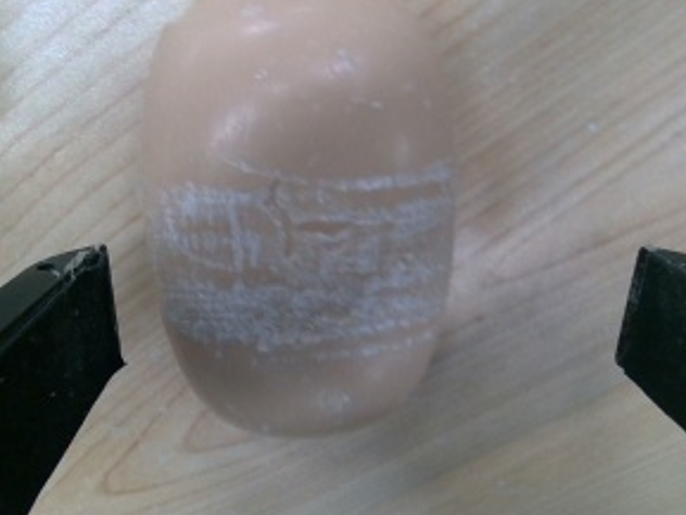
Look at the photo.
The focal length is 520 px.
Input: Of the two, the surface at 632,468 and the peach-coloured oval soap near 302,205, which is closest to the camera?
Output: peach-coloured oval soap near 302,205
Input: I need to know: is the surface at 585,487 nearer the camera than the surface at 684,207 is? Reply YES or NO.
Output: NO.
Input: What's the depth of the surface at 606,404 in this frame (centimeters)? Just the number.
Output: 14.1
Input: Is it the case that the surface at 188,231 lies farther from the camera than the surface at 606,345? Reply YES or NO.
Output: NO.
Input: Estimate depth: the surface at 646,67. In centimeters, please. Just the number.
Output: 10.8
